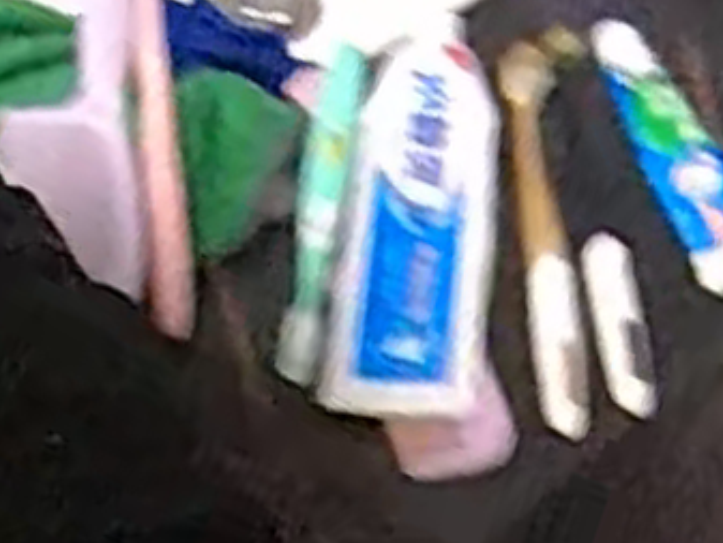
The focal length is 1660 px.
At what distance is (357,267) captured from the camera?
2.036ft

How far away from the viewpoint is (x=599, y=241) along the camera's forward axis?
61.3 cm

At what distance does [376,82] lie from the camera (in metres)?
0.669

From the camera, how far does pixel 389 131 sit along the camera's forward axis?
0.655 meters

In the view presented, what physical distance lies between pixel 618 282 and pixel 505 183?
0.065 metres

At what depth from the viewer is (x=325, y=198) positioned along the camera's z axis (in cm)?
63.8

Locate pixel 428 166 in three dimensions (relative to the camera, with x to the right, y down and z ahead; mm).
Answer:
(26, -41, 653)

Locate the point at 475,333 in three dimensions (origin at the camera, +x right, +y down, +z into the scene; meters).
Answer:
(0.042, 0.023, 0.610)

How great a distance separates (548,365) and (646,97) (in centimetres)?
13.6

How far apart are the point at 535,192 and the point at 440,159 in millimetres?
41

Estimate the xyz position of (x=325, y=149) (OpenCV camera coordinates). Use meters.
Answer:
(-0.013, -0.047, 0.652)

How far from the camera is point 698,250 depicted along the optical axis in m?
0.625

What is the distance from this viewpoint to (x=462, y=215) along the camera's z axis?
0.638 meters

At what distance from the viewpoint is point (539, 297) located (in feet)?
2.006

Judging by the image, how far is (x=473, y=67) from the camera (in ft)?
2.146

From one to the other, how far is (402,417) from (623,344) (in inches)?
3.29
